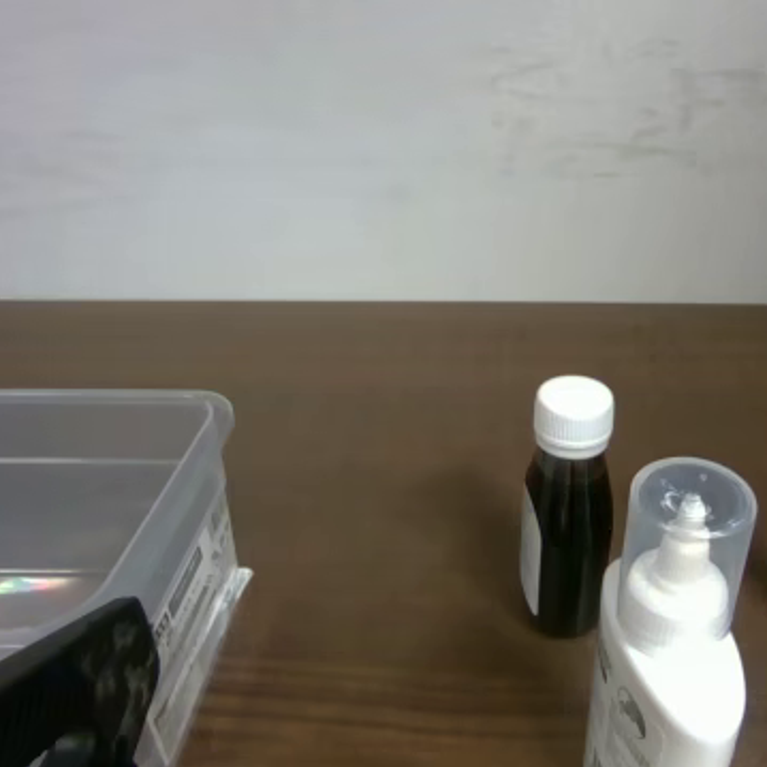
Suppose the image is mirrored top-to-bottom; is the dark bottle at pixel <565, 509> then positioned higher in it than the white bottle at pixel <669, 695>? no
After the wrist spins the camera 180 degrees about its viewing axis, where does the dark bottle at pixel <565, 509> appear, left or right? left
Scanning the photo from its right edge to its left, does the centre come before or after the dark bottle at pixel <565, 509>? after
